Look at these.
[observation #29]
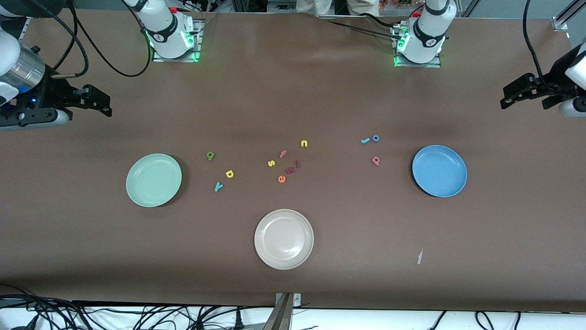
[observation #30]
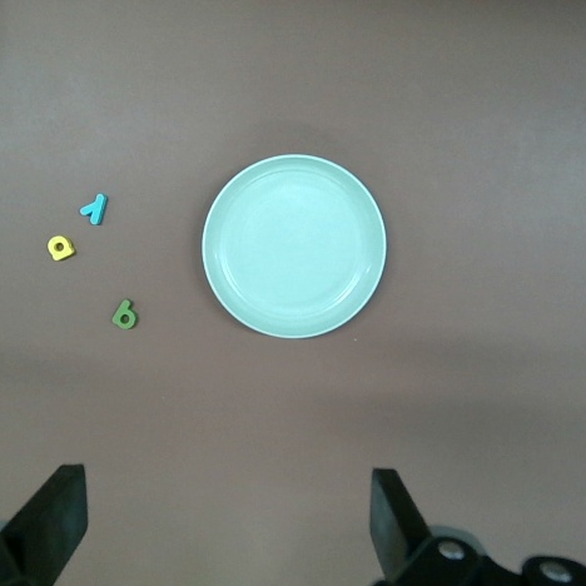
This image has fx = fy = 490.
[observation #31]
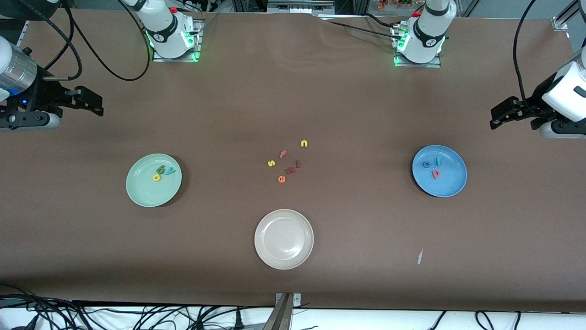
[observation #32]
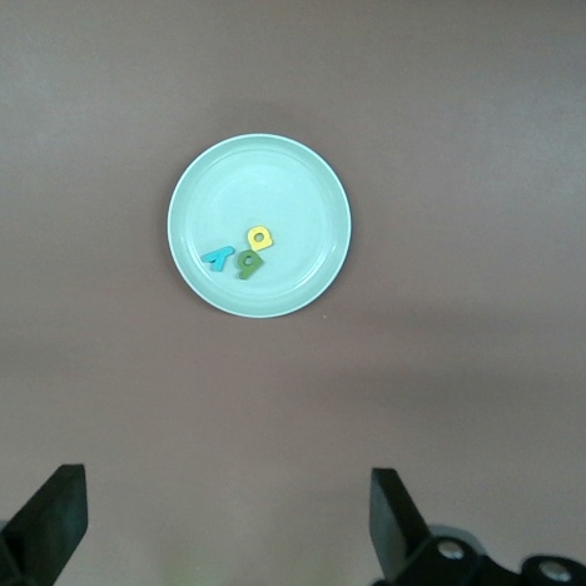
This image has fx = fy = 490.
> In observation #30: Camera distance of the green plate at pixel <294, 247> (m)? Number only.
0.543
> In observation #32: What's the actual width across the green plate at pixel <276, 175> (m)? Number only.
0.200
